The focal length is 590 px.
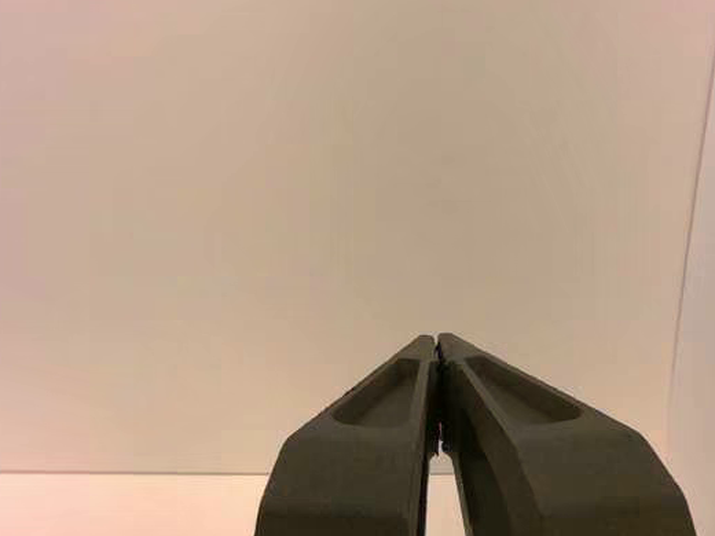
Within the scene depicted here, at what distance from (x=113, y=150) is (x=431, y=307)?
32.3 centimetres

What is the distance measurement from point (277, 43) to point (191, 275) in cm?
22.7

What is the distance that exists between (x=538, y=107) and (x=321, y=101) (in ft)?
0.631

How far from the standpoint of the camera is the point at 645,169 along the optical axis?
0.523m

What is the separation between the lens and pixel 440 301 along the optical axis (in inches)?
22.48

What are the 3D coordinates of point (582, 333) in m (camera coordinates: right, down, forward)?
(0.229, 0.067, 0.579)

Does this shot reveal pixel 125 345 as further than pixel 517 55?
Yes

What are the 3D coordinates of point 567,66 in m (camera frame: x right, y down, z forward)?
(0.184, -0.177, 0.495)

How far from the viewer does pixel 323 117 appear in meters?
0.515

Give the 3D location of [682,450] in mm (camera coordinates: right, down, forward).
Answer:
(330, 185, 569)

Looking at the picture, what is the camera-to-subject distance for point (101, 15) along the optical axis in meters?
0.490

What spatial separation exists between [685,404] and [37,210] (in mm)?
645

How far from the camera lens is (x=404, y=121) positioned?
1.689ft

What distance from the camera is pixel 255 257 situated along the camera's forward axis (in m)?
0.559

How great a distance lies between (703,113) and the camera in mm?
504

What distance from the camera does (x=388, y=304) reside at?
573mm

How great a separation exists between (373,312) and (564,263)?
0.192 metres

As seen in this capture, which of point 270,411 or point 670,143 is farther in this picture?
point 270,411

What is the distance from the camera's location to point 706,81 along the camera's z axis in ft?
1.625

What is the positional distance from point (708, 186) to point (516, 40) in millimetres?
224

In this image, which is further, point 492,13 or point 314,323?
point 314,323
